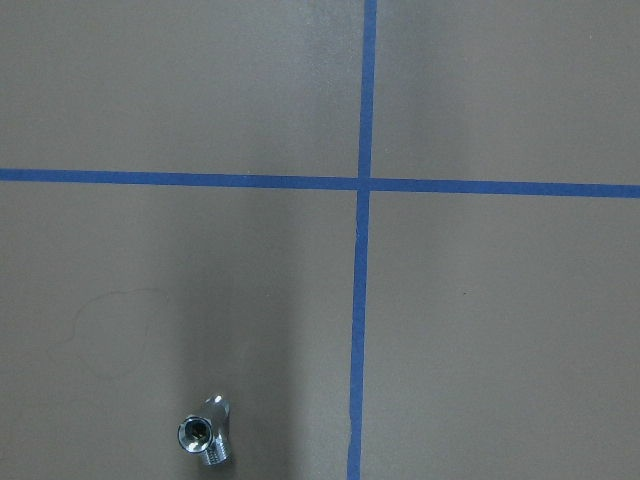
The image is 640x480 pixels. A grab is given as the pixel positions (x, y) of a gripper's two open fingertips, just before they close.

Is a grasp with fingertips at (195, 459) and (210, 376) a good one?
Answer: Yes

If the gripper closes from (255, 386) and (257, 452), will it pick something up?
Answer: No

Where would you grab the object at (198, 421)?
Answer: [[183, 398], [232, 439]]

